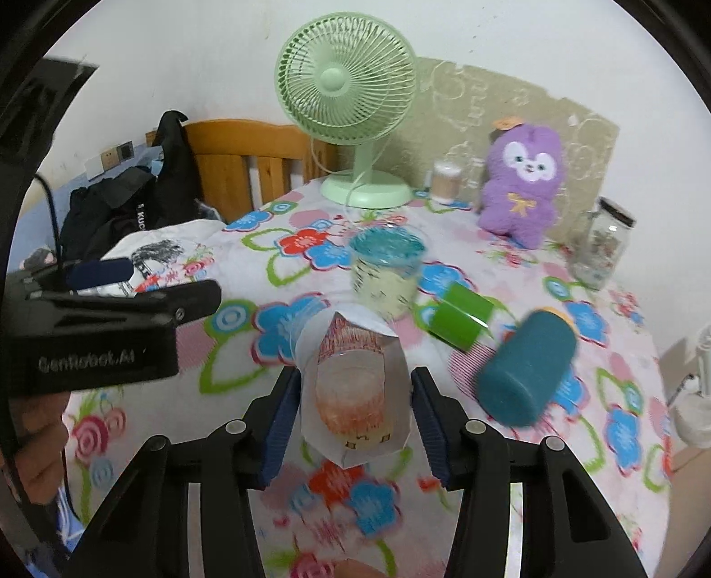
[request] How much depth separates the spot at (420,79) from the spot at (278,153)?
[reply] 21 centimeters
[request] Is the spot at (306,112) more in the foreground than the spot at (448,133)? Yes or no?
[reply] yes
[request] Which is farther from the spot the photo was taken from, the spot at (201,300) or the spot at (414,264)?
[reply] the spot at (414,264)
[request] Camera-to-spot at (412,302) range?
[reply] 27 centimeters
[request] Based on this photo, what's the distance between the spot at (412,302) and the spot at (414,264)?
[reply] 5 centimeters
